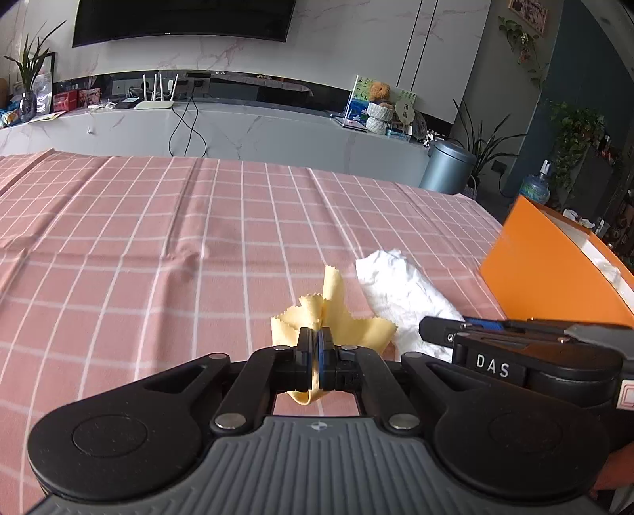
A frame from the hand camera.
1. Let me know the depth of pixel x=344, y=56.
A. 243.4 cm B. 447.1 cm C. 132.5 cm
C
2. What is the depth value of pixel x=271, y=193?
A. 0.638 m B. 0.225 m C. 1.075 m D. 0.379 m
D
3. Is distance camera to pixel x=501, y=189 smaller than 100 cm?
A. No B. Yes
A
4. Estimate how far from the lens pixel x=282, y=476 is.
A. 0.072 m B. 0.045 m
B
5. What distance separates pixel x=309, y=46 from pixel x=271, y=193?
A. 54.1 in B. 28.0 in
A
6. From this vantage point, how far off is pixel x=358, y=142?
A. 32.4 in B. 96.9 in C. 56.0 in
C
